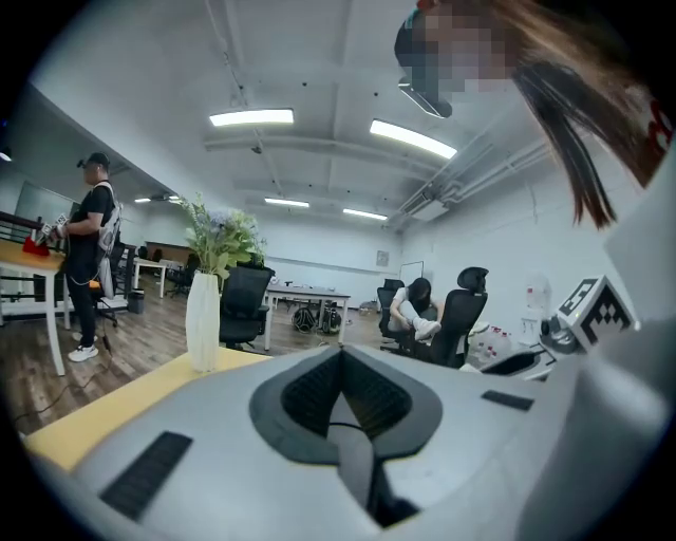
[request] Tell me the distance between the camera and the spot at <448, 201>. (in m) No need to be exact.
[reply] 2.8
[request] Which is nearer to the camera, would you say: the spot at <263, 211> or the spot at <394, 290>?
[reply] spot at <394, 290>
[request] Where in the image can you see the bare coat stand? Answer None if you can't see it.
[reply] None
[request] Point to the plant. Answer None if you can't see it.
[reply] <203, 317>
